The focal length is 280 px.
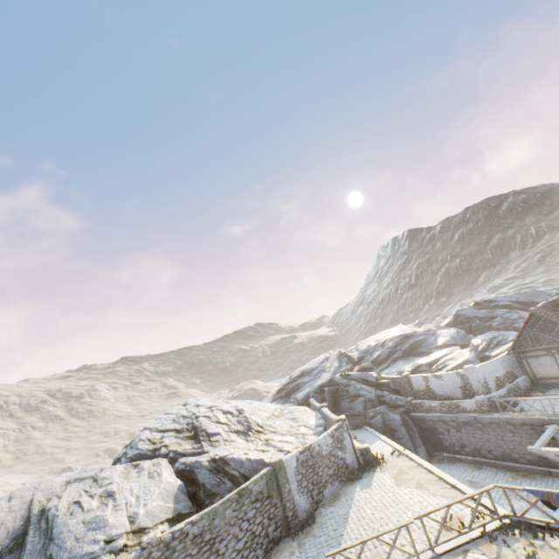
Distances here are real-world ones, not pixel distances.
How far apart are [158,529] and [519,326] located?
4206 centimetres

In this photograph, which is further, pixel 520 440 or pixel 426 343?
pixel 426 343

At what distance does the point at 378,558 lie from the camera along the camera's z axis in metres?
10.7

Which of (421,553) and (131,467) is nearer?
(421,553)

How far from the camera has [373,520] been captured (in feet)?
42.5

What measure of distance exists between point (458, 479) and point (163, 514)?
19309 millimetres

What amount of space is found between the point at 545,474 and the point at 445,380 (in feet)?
25.0

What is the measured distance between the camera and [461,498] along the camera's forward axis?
10688 mm

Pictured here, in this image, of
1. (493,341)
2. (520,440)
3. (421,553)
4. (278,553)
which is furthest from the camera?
(493,341)

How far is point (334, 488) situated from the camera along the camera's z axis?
16297 mm

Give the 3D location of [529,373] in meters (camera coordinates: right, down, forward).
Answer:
(20.21, 7.58, 22.58)

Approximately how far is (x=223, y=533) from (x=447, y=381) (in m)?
20.2

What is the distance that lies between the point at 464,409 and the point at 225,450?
1814 cm

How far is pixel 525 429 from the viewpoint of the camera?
1828 cm

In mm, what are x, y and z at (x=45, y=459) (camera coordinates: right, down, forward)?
(-65517, 50576, 78375)

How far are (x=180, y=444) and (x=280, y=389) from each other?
2058 centimetres

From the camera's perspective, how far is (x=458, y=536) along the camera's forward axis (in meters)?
10.3

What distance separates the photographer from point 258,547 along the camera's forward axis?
12.8m

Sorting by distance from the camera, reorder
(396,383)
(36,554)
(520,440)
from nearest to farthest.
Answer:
(36,554), (520,440), (396,383)

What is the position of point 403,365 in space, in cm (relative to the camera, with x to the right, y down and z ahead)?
(1462, 1018, 3306)

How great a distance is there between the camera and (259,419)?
2411 cm

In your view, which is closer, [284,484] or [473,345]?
[284,484]

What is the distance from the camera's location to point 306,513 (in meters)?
14.7
